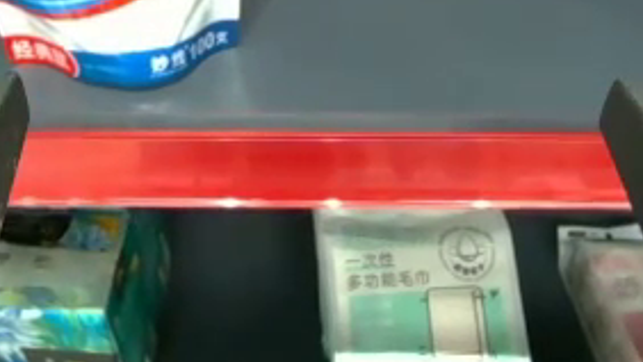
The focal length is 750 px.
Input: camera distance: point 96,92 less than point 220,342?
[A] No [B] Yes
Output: [B] Yes
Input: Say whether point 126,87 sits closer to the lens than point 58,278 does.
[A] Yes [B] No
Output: [A] Yes
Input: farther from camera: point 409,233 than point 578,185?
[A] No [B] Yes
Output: [B] Yes
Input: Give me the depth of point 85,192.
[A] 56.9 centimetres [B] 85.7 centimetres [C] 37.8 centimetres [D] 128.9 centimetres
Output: [C] 37.8 centimetres
